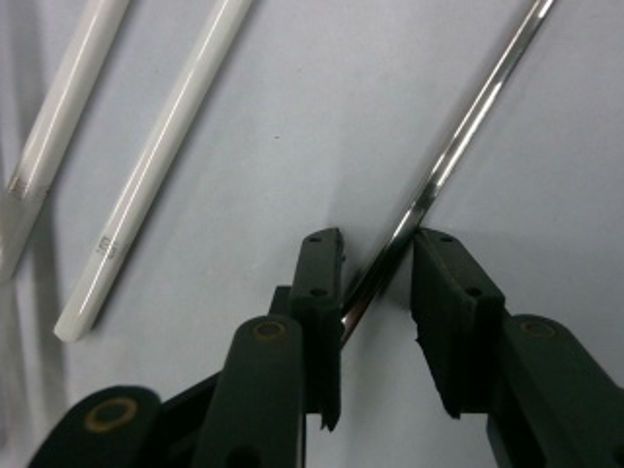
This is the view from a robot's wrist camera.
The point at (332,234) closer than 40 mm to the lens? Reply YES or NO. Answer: NO
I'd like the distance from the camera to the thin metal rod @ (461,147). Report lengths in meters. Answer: It's roughly 0.098 m from the lens.
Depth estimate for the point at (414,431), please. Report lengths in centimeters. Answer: Roughly 11.8 cm.
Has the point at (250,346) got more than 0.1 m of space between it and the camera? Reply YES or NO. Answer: NO
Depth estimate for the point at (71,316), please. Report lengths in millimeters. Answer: I'd estimate 119 mm.
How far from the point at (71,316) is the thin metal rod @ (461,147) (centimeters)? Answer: 11.1 cm
